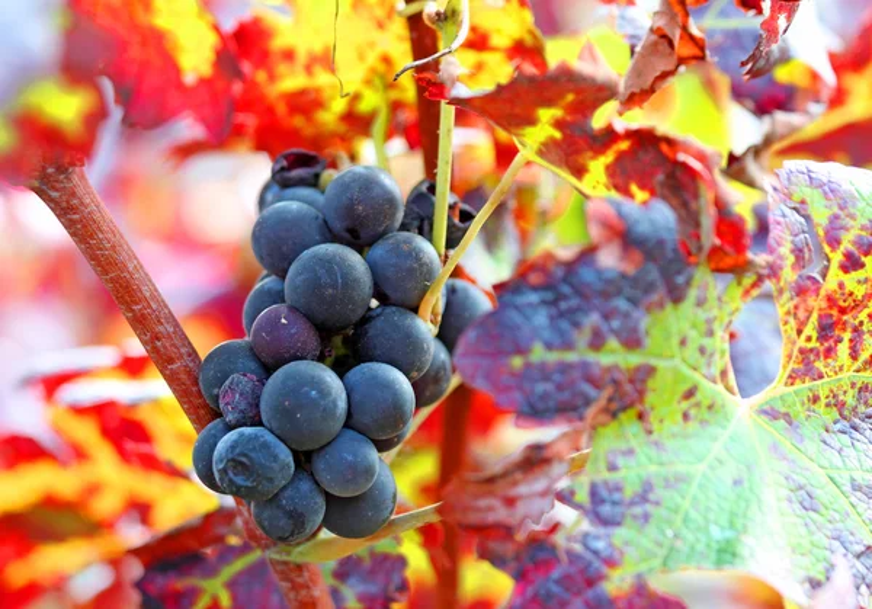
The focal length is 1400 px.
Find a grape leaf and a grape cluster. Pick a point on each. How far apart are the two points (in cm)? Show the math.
Grape leaf: at (611, 150), depth ≈ 25.9 cm
Grape cluster: at (327, 353), depth ≈ 24.9 cm
Gap in the image plane ≈ 6.4 cm
Depth gap = 25.9 − 24.9 = 1.0 cm
Total distance = √(gap in the image plane² + depth gap²) = √(6.4² + 1.0²) = 6.5 cm
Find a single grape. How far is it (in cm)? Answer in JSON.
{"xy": [304, 404], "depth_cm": 23.1}
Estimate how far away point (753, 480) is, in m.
0.239
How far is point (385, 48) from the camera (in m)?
0.313
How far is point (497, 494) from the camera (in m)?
0.234
